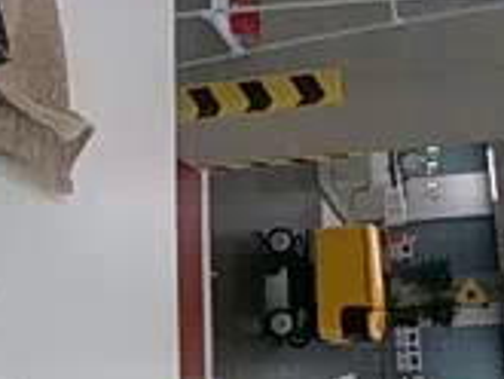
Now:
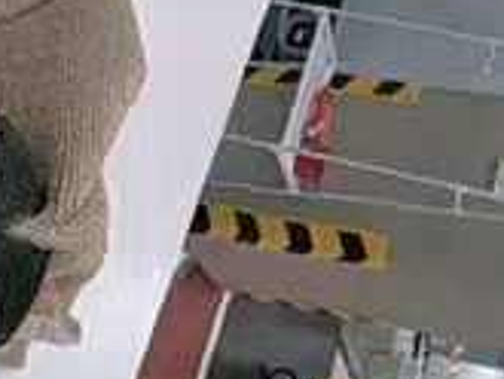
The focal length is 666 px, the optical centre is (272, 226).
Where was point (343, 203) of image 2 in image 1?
[288, 48]
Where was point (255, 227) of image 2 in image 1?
[212, 99]
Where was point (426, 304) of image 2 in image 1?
[391, 120]
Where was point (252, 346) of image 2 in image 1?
[242, 217]
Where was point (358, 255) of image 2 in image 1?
[316, 94]
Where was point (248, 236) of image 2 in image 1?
[208, 110]
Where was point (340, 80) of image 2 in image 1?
out of view
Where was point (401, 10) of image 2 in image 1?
out of view
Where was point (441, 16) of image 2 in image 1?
out of view
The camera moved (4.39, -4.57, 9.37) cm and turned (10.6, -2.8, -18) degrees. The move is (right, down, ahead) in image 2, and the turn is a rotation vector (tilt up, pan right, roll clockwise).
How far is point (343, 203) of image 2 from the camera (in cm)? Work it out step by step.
In image 1: (288, 48)
Lens distortion: small
With the camera's turn undone = (288, 48) rotated by (-10.6, 2.8, 18) degrees = (353, 191)
Shift in y = 191 - 203 = -12 px
Pixels from centre = 191 - 226 = -35 px
Depth = (focal length * move down - pixels from centre * move ahead) / shift = (666 * (-4.57) - (-35) * 9.37) / (-12) = (-3043.62 - (-327.95)) / (-12) = -2715.67 / (-12) = 226.3 cm
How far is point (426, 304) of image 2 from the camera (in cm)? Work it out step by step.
In image 1: (391, 120)
Lens distortion: small
With the camera's turn undone = (391, 120) rotated by (-10.6, 2.8, 18) degrees = (431, 289)
Shift in y = 289 - 304 = -15 px
Pixels from centre = 289 - 226 = 63 px
Depth = (focal length * move down - pixels from centre * move ahead) / shift = (666 * (-4.57) - 63 * 9.37) / (-15) = (-3043.62 - 590.31) / (-15) = -3633.93 / (-15) = 242.3 cm
